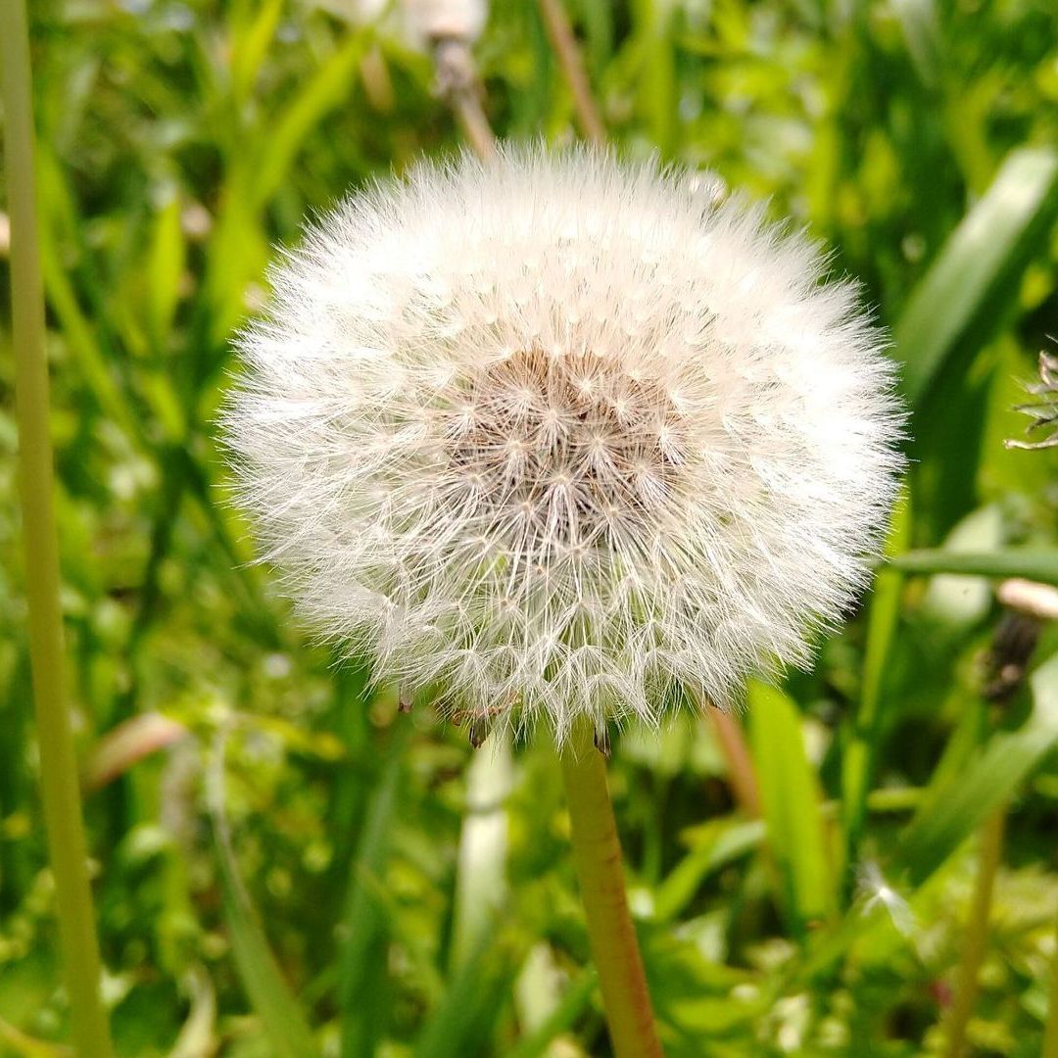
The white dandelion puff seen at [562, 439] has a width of 5cm.
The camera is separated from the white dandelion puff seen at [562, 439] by 13cm.
